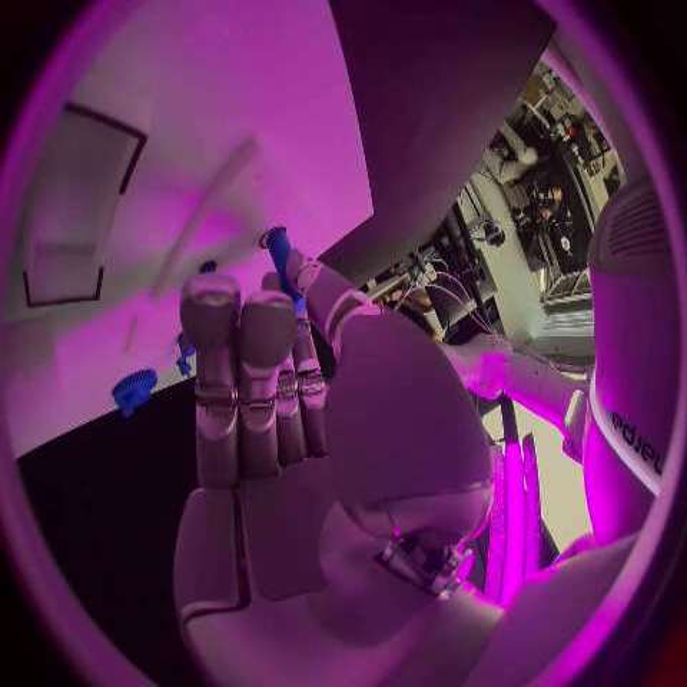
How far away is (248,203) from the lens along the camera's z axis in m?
0.095

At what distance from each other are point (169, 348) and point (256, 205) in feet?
0.525

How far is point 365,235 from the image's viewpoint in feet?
0.842

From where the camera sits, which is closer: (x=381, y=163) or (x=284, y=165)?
(x=284, y=165)

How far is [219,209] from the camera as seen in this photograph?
0.275 ft

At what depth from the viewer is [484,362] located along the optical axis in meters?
0.357

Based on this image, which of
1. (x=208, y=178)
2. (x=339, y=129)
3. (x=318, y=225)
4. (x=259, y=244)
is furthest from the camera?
(x=318, y=225)

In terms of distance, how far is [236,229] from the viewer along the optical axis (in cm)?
10.5

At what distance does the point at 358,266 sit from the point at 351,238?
143mm

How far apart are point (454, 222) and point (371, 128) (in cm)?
51.8

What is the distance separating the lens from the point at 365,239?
27.2cm

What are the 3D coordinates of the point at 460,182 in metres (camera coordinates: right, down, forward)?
(0.208, -0.220, 0.248)

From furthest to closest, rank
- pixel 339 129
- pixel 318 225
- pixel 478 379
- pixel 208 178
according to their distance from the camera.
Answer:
pixel 478 379 → pixel 318 225 → pixel 339 129 → pixel 208 178

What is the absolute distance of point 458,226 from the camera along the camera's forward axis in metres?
0.491

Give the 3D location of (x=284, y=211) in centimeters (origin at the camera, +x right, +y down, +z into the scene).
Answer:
(-3.9, -7.5, 12.2)

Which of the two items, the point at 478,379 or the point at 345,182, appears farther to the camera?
the point at 478,379

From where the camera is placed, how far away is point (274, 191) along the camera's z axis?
101 mm

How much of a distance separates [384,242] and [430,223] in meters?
0.151

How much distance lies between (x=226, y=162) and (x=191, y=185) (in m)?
0.019

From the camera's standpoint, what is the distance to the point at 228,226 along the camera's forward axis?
9.8 centimetres

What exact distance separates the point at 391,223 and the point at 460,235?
37.8 centimetres

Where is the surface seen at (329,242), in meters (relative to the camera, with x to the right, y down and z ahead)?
(-0.011, -0.093, 0.213)

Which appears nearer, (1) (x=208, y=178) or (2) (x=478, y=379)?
(1) (x=208, y=178)
